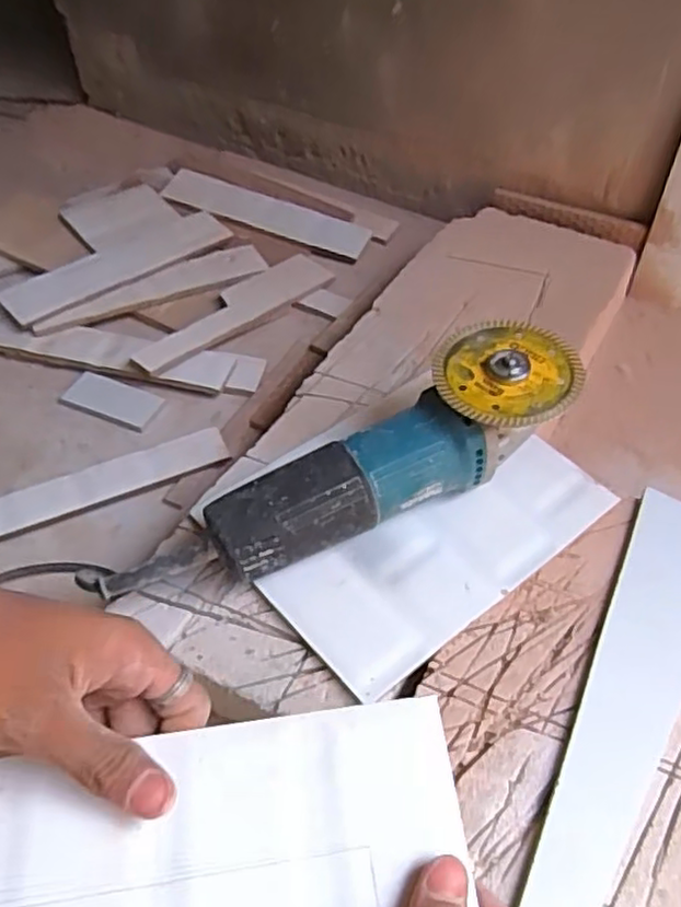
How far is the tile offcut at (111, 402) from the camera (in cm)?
68.4
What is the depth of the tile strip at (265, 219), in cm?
84.6
